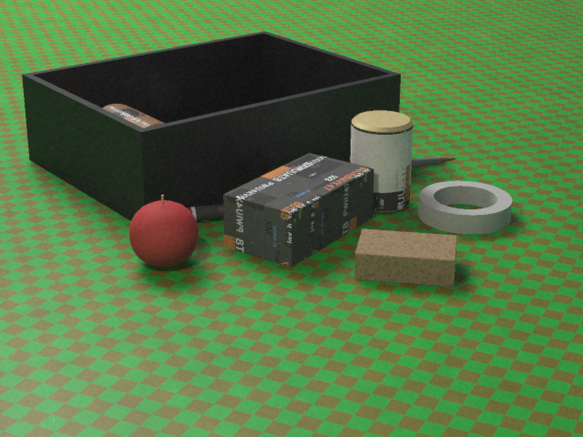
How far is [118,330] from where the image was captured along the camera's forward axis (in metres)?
1.10

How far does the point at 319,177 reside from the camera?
1308 mm

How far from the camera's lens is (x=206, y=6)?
243.3cm

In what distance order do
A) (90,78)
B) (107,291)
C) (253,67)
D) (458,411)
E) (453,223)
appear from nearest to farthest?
(458,411), (107,291), (453,223), (90,78), (253,67)

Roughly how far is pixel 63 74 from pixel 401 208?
496mm

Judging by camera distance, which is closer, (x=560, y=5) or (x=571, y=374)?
(x=571, y=374)

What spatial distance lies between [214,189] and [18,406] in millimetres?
465

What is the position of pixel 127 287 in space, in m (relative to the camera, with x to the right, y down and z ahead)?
(-0.171, 0.072, 1.191)

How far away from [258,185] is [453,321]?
0.953 feet

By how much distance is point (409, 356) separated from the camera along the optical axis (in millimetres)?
1061

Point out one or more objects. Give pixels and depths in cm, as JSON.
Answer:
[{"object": "can", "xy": [384, 155], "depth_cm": 134.4}, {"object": "box", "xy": [405, 258], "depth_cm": 119.1}]

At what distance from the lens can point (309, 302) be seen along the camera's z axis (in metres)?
1.16

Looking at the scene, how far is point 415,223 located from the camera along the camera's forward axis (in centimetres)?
135.2

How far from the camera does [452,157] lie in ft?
5.13

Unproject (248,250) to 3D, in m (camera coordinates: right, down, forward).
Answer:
(-0.048, 0.036, 1.266)

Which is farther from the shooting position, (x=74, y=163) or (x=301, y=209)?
(x=74, y=163)

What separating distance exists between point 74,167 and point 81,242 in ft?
0.58

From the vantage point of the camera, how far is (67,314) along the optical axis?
1134 millimetres
